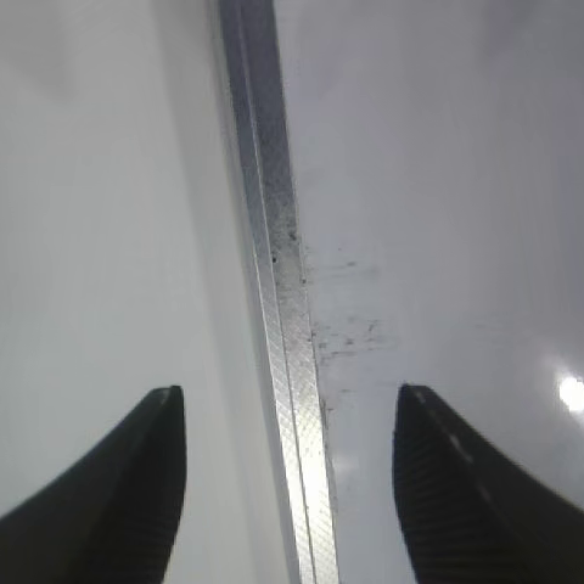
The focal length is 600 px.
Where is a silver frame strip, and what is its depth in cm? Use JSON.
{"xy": [248, 29], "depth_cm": 17.5}
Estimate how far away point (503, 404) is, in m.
0.241
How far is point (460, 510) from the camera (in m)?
0.084
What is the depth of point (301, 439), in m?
0.225
